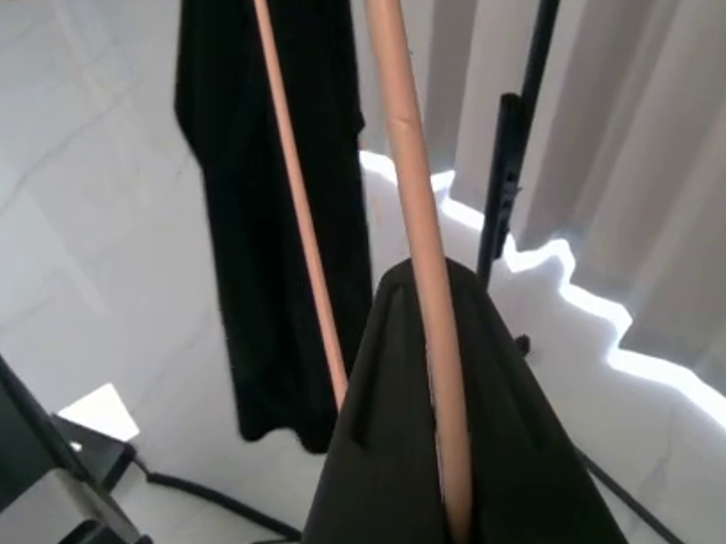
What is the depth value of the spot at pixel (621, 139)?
45.8 inches or so.
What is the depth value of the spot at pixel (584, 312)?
53.6 inches or so.
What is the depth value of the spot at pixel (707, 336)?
46.2 inches or so.
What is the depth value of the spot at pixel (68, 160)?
69.4 inches or so.
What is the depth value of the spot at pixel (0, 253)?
60.5 inches or so.
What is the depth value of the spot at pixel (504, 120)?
27.8 inches or so.
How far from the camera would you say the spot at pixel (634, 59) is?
Looks like 41.7 inches.
